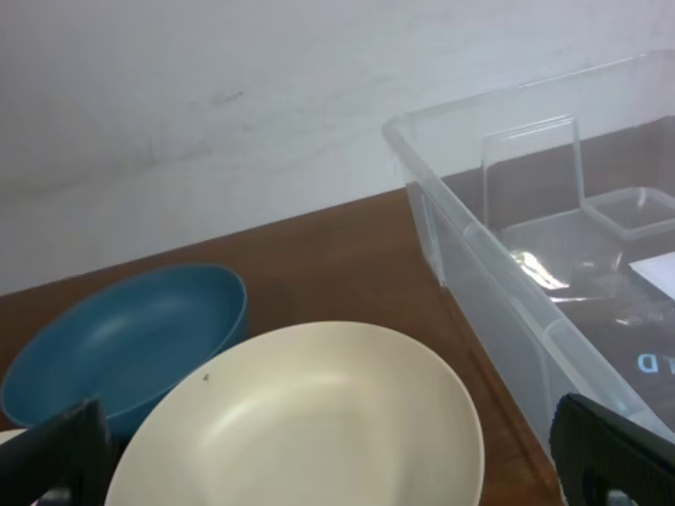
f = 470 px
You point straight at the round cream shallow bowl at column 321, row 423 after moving 0.010m to the left and 0.166m down.
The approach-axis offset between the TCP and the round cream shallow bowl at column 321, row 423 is 0.162m.
